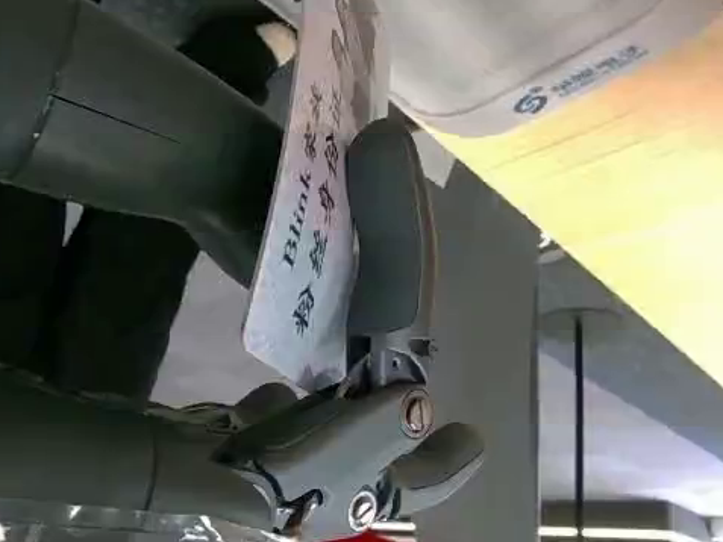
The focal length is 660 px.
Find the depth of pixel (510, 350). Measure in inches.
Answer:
approx. 48.3 in
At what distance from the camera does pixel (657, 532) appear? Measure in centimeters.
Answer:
approx. 463.9 cm
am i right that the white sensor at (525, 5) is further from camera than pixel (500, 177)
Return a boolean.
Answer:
false
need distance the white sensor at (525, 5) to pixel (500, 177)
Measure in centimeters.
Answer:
approx. 11.0 cm
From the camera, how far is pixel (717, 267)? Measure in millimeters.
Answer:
approx. 304 mm
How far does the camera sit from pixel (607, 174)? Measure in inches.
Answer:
approx. 10.0 in
